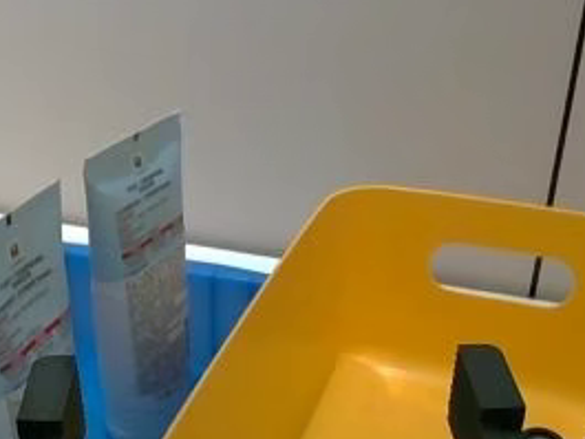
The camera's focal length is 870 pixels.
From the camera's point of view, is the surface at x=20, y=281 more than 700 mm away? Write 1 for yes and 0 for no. 0
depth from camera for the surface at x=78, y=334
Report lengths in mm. 536 mm.
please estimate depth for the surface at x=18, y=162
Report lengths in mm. 711 mm.
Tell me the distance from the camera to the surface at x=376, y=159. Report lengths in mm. 637 mm.
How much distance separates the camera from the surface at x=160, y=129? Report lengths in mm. 413 mm.
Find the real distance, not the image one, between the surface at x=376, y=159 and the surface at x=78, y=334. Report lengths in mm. 247 mm.
